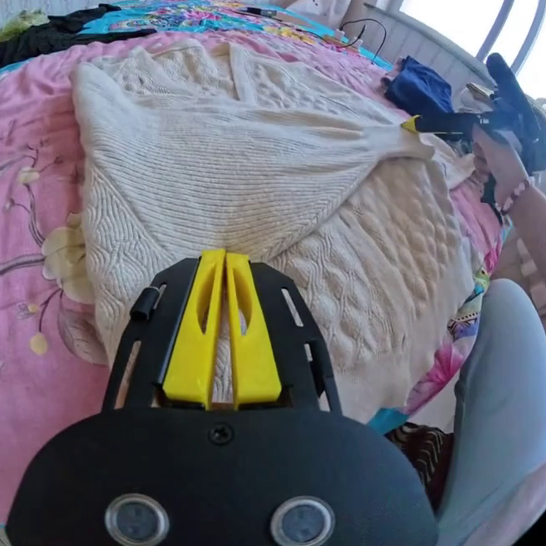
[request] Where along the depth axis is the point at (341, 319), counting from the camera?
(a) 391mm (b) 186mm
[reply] b
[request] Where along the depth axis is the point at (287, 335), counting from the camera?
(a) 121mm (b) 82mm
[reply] b
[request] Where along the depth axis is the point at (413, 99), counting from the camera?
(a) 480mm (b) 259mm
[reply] a
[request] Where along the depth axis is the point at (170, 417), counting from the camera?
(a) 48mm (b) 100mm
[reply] a
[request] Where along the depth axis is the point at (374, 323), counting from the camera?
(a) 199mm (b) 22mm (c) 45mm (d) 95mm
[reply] a
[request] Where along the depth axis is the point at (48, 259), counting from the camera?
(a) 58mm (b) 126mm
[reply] b
